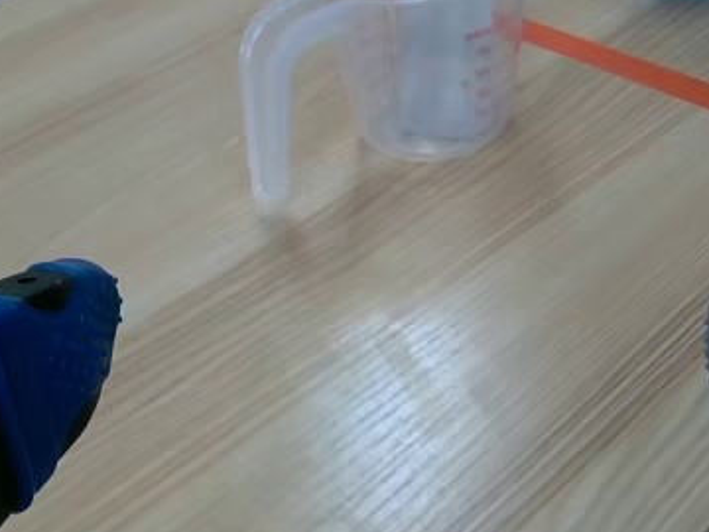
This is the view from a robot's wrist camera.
In this picture, how far from the camera is the table located at <296, 473>?
About 0.250 m.
How far away from the viewer does the point at <481, 471> sit?
About 0.243 m.
What distance separates the point at <627, 442> from the camera?
About 0.245 m.
please estimate depth for the point at <162, 314>
About 0.314 m.
Depth estimate for the point at <686, 497>, please.
About 0.228 m.
